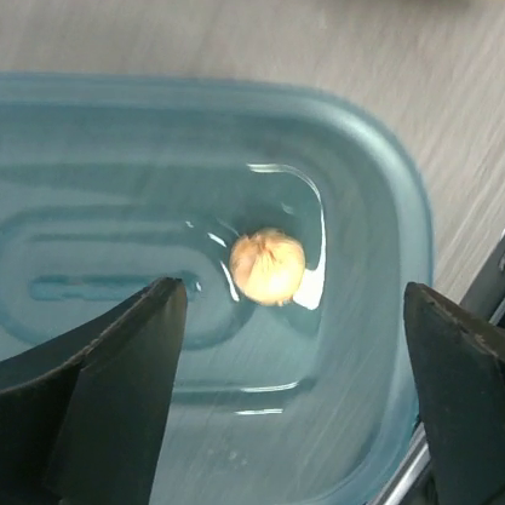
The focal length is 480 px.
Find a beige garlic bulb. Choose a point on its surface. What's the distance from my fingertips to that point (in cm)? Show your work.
Where the fingertips would meet: pixel (293, 290), depth ≈ 14.9 cm
Beige garlic bulb: pixel (267, 258), depth ≈ 27.1 cm
Forward = object depth − fingertip depth = 27.1 − 14.9 = 12.2 cm
Right of the fingertips ≈ -1.8 cm
Down from the fingertips ≈ -0.3 cm
Total distance = √(forward² + right² + down²) = √(12.2² + (-1.8)² + (-0.3)²) = 12.3 cm
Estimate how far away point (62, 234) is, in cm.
30.3
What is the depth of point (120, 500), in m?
0.095
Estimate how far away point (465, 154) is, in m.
0.307
